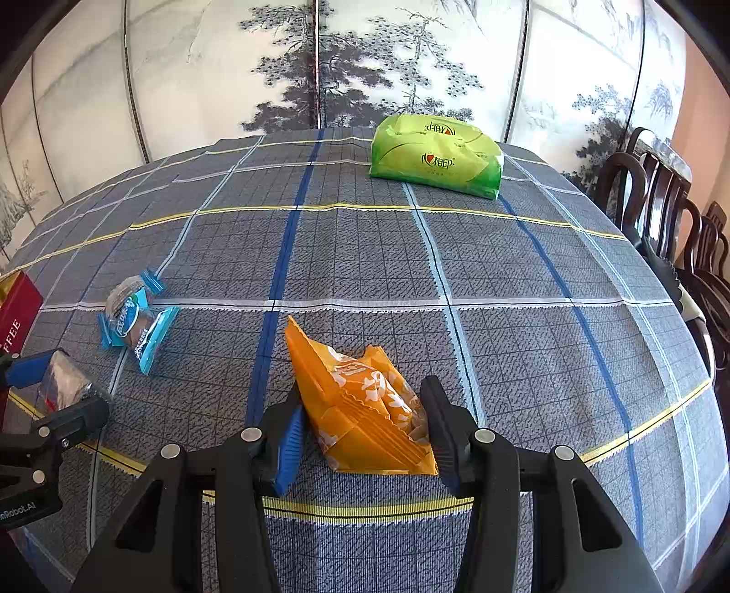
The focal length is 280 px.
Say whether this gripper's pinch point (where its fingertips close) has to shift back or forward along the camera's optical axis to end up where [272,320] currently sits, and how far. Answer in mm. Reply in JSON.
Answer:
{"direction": "forward", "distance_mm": 22}

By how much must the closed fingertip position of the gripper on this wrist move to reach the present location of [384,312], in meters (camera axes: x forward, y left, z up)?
(0.028, -0.009, 0.035)

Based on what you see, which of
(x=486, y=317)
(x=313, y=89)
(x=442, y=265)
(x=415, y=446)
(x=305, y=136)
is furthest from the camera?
(x=313, y=89)

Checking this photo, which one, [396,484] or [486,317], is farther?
[486,317]

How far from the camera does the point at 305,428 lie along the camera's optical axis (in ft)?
0.309

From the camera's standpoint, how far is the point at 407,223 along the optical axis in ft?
0.706

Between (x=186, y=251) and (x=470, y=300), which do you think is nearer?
(x=470, y=300)

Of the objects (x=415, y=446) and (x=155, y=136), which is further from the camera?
(x=155, y=136)

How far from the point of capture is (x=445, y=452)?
7.4 centimetres

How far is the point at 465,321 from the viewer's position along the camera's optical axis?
15.5 cm

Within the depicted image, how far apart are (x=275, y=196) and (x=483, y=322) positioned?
21.5cm

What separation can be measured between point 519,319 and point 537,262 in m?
0.071

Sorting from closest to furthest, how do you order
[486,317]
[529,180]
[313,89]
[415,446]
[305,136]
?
1. [415,446]
2. [486,317]
3. [529,180]
4. [305,136]
5. [313,89]

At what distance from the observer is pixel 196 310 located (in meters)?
0.154

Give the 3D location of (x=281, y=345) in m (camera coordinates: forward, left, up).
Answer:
(0.141, 0.044, -0.019)

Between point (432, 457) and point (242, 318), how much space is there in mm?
124

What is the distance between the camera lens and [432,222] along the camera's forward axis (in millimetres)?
219

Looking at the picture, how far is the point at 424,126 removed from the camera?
24.2cm

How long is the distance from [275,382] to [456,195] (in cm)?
23.9

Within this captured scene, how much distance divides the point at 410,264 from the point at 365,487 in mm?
137

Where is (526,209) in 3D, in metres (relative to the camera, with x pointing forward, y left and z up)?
(0.253, -0.173, 0.108)

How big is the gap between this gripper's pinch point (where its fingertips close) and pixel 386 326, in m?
0.036

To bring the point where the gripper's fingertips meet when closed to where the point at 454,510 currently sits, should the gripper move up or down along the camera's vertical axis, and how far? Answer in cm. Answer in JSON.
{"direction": "down", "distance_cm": 4.7}

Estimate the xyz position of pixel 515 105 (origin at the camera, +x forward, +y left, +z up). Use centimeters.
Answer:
(51.0, -39.0, 53.2)

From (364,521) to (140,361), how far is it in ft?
0.444

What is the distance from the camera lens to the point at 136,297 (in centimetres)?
13.1

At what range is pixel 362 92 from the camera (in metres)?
0.474
